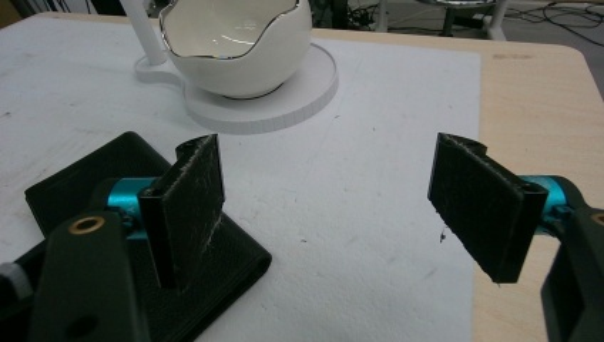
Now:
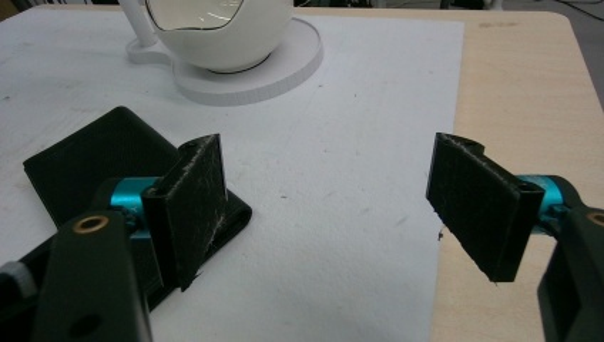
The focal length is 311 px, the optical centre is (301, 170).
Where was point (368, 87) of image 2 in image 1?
[386, 120]
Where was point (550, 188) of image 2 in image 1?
on the gripper
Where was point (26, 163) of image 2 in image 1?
[27, 191]
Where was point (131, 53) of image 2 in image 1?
[139, 71]
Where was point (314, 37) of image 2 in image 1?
[329, 64]
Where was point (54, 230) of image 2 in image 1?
hidden
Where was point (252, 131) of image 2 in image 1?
[268, 164]
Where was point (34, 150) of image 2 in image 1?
[36, 174]
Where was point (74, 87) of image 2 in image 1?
[79, 105]
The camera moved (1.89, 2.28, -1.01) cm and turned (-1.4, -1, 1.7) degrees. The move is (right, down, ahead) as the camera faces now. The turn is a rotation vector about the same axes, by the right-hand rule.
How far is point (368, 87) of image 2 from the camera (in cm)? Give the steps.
Match in image 1: (386, 120)
Lens distortion: small
With the camera's turn undone = (386, 120) rotated by (1.4, 1, -1.7) degrees = (391, 109)
Disparity in x = 391 - 368 = 23 px
Pixels from centre = 391 - 301 = 90 px
Depth = (focal length * move right - pixels from centre * move ahead) / disparity = (311 * 1.89 - 90 * (-1.01)) / 23 = (587.79 - (-90.9)) / 23 = 678.69 / 23 = 29.5 cm
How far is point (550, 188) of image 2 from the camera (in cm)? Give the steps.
Match in image 1: it moves with the camera, so can't triangulate
Depth: about 8.0 cm
